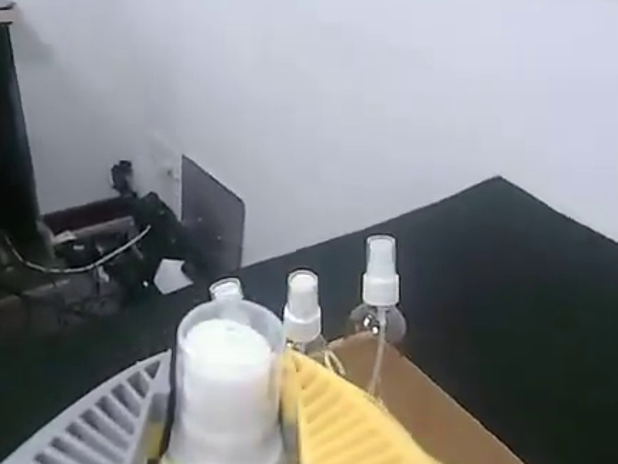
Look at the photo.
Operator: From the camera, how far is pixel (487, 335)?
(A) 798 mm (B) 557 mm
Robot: (B)
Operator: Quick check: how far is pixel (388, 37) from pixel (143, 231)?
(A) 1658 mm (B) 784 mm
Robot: (B)
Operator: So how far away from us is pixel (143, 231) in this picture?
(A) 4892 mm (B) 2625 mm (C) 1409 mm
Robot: (C)
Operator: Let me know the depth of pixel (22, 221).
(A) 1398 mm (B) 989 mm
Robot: (A)
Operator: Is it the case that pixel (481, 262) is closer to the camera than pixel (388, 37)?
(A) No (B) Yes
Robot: (B)
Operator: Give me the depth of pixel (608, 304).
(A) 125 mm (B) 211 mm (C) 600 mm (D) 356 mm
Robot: (C)
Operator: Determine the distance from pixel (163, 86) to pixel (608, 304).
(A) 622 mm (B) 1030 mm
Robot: (B)
